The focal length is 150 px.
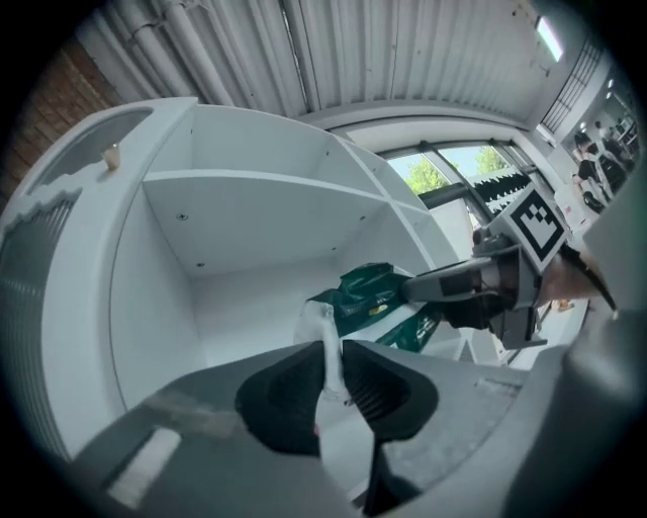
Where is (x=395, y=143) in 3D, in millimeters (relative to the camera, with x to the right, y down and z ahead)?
(659, -1144, 1173)

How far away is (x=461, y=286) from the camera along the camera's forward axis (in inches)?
4.43

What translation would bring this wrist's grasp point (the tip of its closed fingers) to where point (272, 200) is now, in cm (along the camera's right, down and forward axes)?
(-7.9, -13.4, 7.5)

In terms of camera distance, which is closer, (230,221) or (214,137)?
(230,221)

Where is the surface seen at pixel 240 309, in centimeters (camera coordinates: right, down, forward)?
(-17.7, 9.5, 28.1)

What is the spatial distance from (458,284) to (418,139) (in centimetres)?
183.4

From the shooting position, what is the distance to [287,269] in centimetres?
37.2

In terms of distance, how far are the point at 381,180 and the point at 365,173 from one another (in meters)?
0.317

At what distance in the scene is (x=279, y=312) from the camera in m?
0.317

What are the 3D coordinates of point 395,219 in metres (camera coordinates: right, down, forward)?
(0.140, -0.088, 0.289)

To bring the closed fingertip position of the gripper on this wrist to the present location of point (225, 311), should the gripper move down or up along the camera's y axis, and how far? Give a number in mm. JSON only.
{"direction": "down", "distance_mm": 44}

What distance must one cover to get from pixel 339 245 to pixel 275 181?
261 millimetres

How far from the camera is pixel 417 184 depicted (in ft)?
3.809

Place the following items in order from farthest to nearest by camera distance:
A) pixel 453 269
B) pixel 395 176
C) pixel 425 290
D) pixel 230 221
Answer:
pixel 395 176
pixel 230 221
pixel 425 290
pixel 453 269

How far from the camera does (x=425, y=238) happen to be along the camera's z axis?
48.1cm

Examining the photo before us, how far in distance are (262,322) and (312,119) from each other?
1.329 m

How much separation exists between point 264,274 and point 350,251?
0.227m

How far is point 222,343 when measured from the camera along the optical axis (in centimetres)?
23.6

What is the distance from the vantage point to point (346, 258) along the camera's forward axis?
0.425m

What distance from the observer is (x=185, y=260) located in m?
0.204

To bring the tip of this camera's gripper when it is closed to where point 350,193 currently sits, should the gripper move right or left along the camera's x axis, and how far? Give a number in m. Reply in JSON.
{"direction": "right", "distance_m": 0.030}

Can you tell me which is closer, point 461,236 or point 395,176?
point 395,176

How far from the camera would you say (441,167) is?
113.4 centimetres

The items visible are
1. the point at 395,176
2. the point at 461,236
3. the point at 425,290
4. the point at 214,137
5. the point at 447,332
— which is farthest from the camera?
the point at 461,236

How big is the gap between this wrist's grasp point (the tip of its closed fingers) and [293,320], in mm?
241

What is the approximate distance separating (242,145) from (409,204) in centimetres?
57.4
